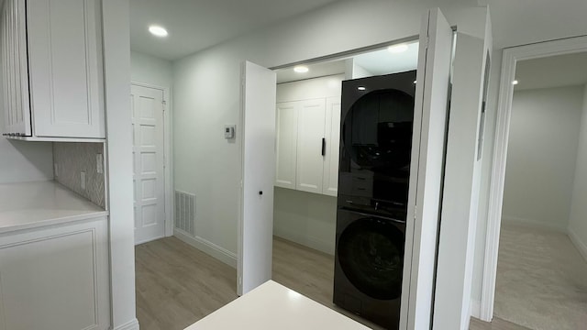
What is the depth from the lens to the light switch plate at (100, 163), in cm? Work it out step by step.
Edge pixels: (99, 153), (100, 173)
Actual size across the line of sight ≈ 14.2 cm
Size in the image = sqrt((100 - 99)^2 + (173 - 153)^2) = 20 px
Focal length ≈ 260 px
Depth = focal length * actual size / size in the image = 260 * 14.2 / 20 = 184.6 cm
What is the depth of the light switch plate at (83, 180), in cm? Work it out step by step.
Edge pixels: (82, 171), (82, 189)
Actual size across the line of sight ≈ 14.8 cm
Size in the image = 189 - 171 = 18 px
Depth = focal length * actual size / size in the image = 260 * 14.8 / 18 = 213.8 cm
